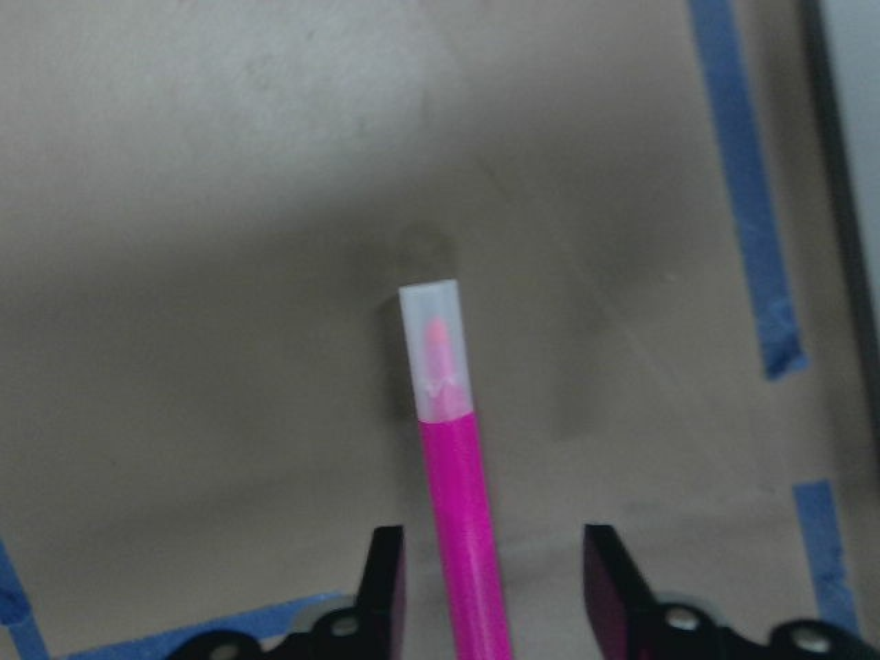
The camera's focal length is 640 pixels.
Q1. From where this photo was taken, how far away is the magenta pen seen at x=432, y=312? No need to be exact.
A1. 7 inches

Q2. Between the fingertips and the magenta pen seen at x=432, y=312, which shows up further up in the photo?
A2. the magenta pen seen at x=432, y=312

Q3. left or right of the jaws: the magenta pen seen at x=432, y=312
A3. left

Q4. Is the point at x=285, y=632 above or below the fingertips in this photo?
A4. below

